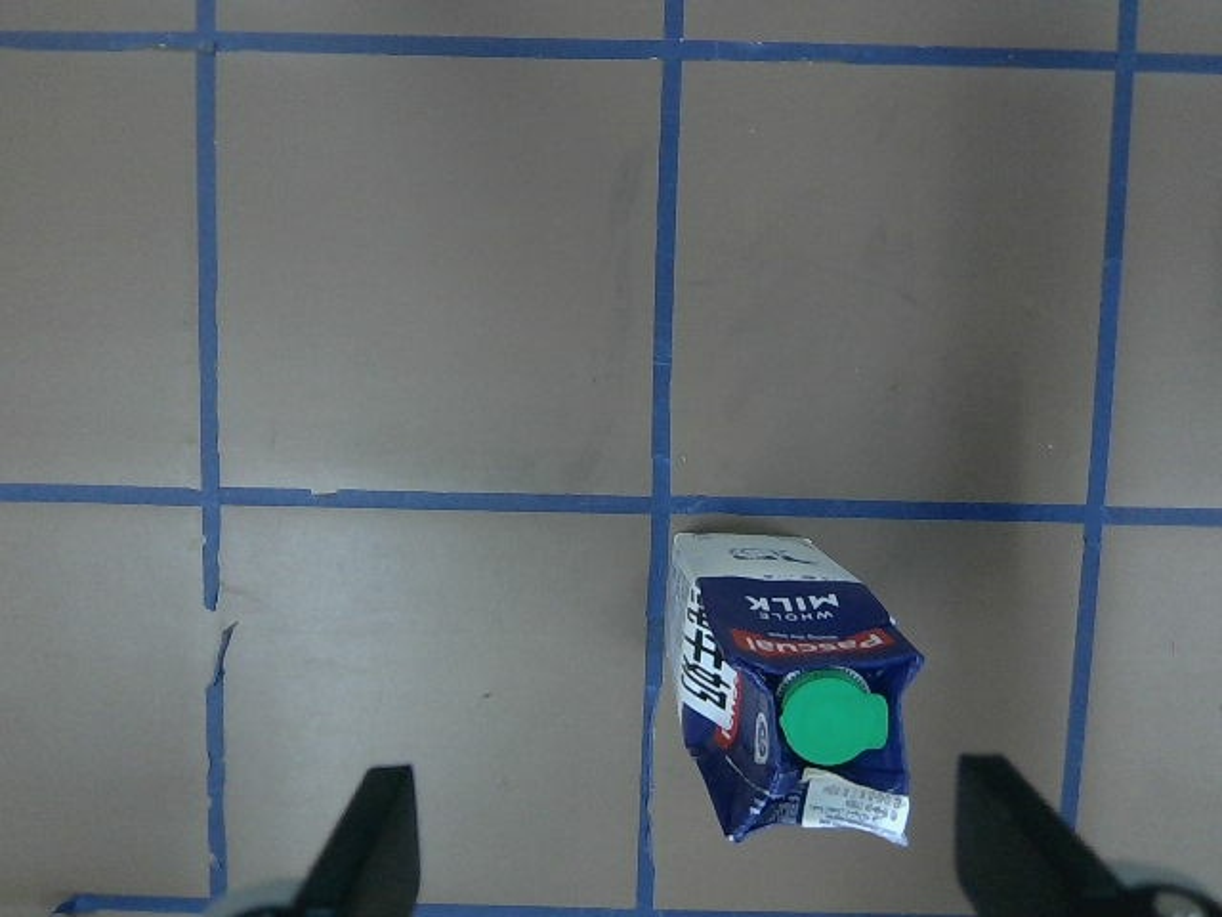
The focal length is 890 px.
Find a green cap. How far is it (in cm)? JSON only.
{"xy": [833, 721], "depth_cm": 29.6}
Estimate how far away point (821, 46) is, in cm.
45.6
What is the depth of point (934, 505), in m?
0.482
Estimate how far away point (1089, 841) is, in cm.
50.1
